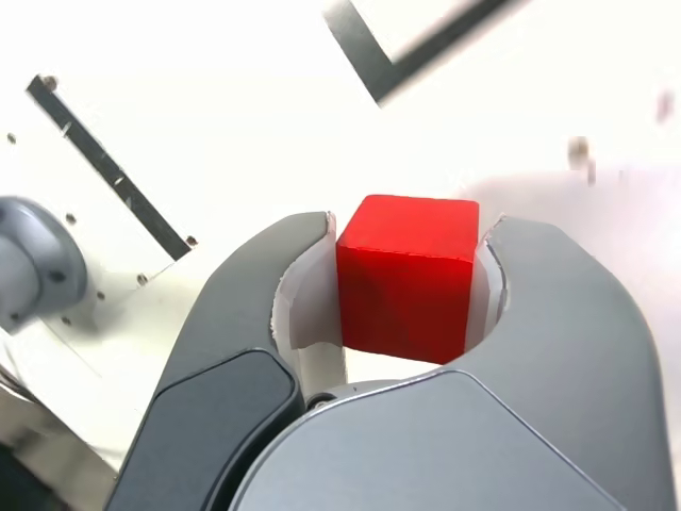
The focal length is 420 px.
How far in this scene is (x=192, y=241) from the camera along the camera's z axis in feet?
0.99

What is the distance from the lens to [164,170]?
0.28 metres

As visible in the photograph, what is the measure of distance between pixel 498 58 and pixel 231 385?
20.8 cm

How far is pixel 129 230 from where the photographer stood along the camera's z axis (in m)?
0.31

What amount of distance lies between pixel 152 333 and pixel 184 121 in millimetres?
189

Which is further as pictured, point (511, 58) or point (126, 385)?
point (126, 385)

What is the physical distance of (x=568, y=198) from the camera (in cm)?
22.8

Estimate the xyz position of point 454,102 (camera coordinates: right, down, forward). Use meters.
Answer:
(0.063, -0.082, 0.220)

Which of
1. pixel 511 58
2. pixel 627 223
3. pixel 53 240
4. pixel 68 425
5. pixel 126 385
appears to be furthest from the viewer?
pixel 68 425

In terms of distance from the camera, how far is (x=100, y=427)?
442mm

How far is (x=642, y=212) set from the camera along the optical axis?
0.22m

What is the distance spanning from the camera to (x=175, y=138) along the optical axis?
268 mm

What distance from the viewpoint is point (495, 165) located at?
0.753 feet

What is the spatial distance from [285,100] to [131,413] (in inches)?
13.93

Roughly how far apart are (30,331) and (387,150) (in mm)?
384

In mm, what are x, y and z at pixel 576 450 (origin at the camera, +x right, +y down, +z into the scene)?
(30, 24, 51)

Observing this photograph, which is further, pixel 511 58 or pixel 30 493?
pixel 30 493
